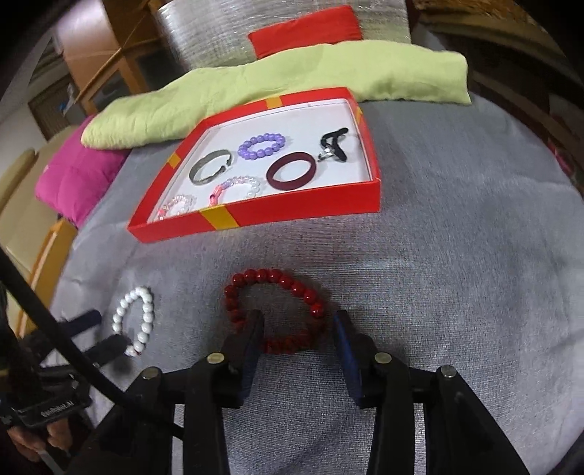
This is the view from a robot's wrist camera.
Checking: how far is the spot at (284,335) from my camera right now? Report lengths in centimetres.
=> 12.7 centimetres
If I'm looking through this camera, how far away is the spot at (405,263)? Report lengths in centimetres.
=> 13.3 centimetres
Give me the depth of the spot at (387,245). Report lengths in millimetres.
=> 144 millimetres
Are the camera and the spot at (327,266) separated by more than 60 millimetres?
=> yep
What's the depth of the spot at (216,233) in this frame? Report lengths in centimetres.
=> 19.2 centimetres
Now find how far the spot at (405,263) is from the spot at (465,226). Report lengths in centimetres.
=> 6.7 centimetres
